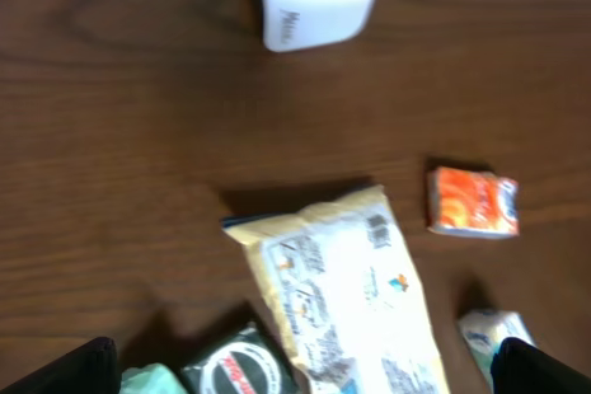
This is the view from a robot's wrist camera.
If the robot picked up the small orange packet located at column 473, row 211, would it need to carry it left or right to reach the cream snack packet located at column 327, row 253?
left
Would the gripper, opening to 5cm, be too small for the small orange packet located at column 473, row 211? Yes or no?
yes
